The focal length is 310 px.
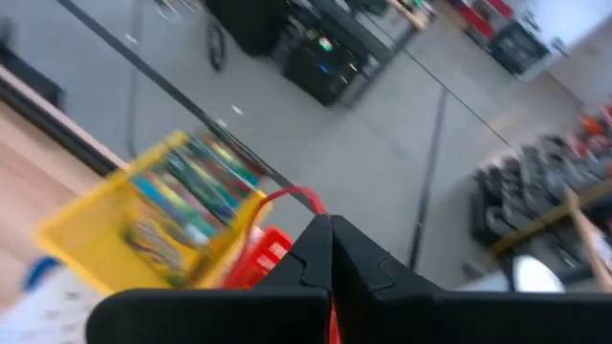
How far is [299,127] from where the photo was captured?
2.096m

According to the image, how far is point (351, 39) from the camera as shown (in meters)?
2.121

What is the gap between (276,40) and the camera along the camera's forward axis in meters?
2.370

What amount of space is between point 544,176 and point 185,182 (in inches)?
107.79

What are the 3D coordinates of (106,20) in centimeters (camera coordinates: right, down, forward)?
(-112.5, -87.9, 174.9)

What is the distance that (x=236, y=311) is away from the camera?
0.033 metres

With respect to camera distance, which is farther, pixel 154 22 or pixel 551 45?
pixel 551 45

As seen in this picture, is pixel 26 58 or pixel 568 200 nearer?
pixel 26 58

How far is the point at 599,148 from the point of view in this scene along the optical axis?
6.744 ft

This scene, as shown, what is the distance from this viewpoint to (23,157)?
393mm

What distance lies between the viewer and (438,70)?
4.153m

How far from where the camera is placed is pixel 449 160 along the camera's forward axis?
9.987 feet

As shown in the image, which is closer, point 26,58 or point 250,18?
point 26,58

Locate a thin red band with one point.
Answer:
[298, 195]

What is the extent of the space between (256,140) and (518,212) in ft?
6.373

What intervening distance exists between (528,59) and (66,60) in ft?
18.663

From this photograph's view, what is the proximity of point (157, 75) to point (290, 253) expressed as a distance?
1910mm

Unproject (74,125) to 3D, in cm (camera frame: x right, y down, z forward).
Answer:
(-32.7, -6.9, 43.7)
